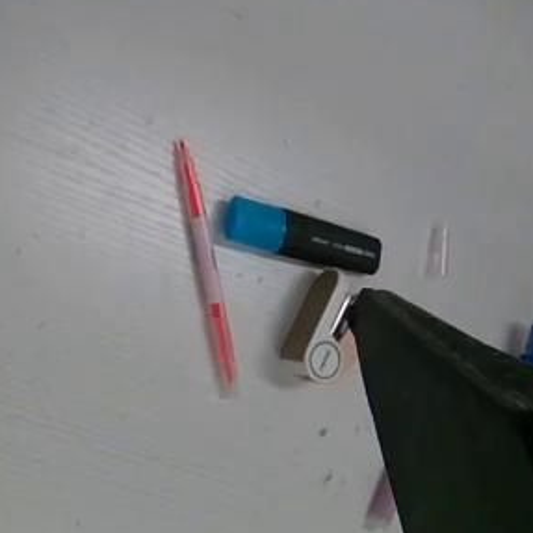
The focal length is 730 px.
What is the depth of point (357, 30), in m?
0.466
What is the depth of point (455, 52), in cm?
49.7
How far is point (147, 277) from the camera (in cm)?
39.4
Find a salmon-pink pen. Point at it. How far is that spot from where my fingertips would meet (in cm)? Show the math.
Where the fingertips would meet: pixel (136, 303), depth ~ 14.9 cm
Salmon-pink pen: pixel (194, 205), depth ~ 40.5 cm
Ahead = object depth - fingertip depth = 40.5 - 14.9 = 25.6 cm
Right of the fingertips ~ 2.2 cm
Down from the fingertips ~ -2.7 cm
Total distance = sqrt(ahead**2 + right**2 + down**2) = sqrt(25.6**2 + 2.2**2 + (-2.7)**2) = 25.8 cm
